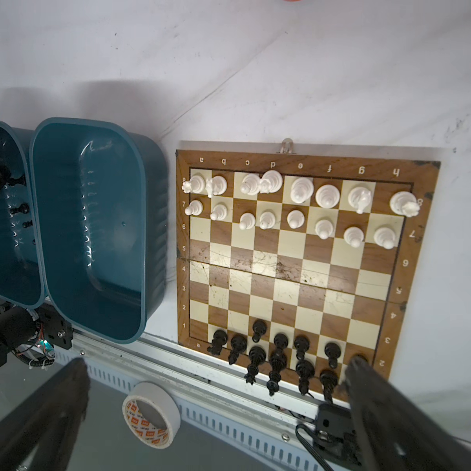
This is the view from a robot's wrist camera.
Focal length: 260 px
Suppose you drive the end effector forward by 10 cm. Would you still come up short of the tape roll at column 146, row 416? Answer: yes
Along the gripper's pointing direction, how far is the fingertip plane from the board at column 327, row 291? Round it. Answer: approximately 14 cm
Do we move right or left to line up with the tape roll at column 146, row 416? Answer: left
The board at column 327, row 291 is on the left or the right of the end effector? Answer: right
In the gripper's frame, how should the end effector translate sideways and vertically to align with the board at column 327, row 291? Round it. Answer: right by 11 cm; down by 9 cm
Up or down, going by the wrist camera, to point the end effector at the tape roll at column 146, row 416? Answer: down
